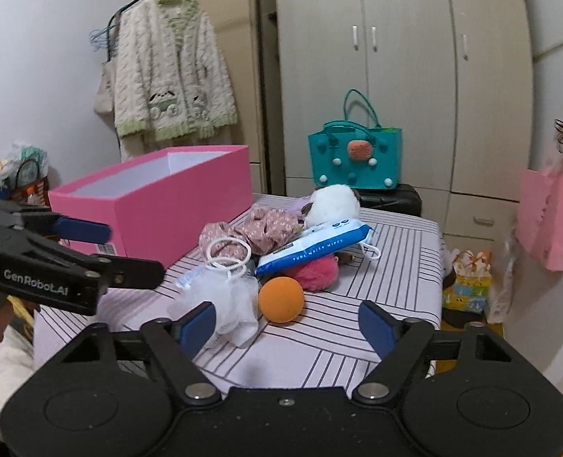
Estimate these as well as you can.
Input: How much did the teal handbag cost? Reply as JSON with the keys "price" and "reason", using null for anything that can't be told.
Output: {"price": null, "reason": "The photo doesn't show what the bag cost, so I can't tell."}
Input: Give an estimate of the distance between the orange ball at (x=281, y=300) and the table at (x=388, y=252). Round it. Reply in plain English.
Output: distance from the orange ball at (x=281, y=300) to the table at (x=388, y=252) is roughly 18 cm
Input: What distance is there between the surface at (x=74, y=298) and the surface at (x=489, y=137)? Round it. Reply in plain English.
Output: The distance from the surface at (x=74, y=298) to the surface at (x=489, y=137) is 124 cm.
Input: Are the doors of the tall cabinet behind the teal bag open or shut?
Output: The cabinet doors behind the teal bag are shut.
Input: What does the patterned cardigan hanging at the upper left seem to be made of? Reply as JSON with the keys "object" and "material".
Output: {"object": "hanging cardigan", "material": "knitted fabric"}
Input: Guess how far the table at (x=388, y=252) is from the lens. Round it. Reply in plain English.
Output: In this image, the depth of the table at (x=388, y=252) is roughly 36 cm.
